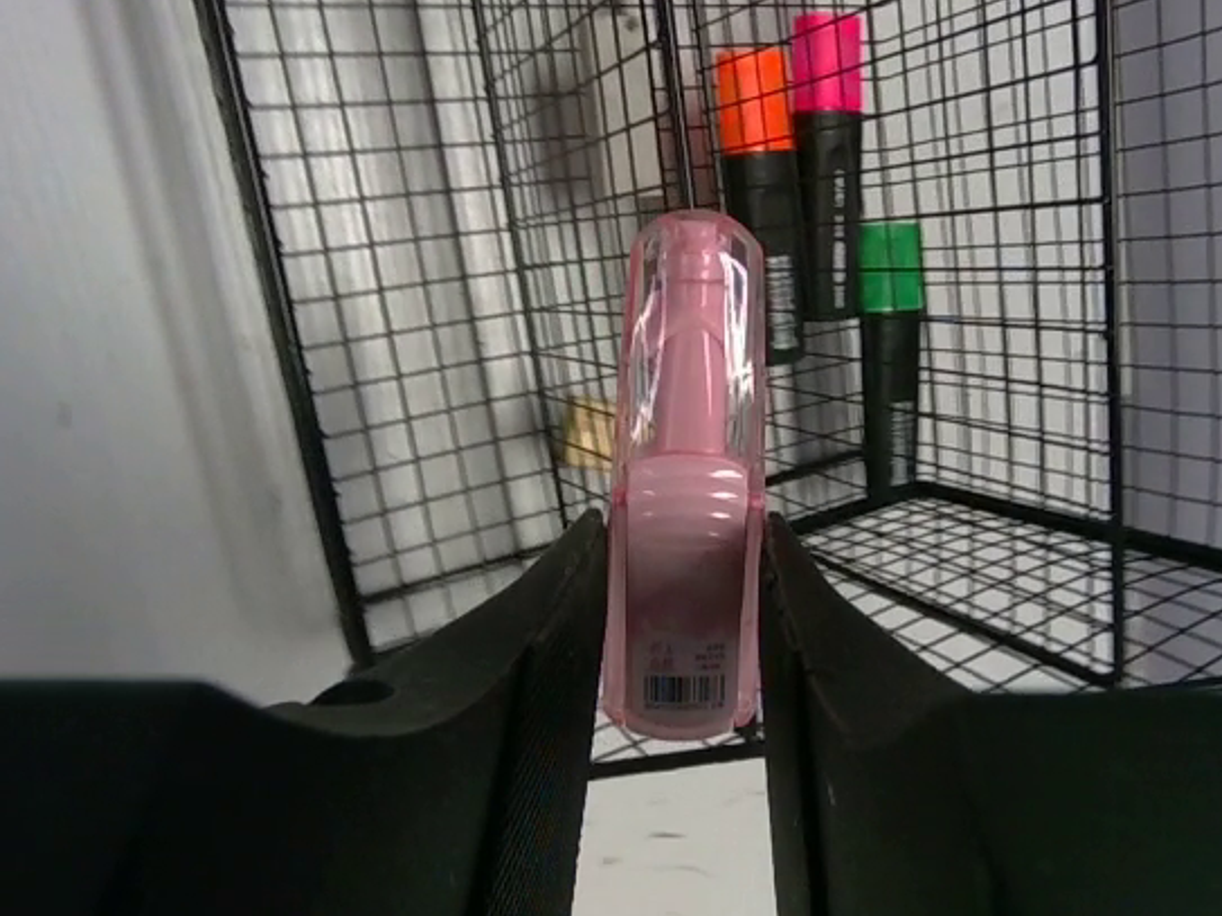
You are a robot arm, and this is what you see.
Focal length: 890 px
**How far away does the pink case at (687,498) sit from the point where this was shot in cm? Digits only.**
13.1

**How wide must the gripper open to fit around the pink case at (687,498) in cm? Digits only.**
2.3

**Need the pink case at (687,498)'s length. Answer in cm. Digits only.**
8.1

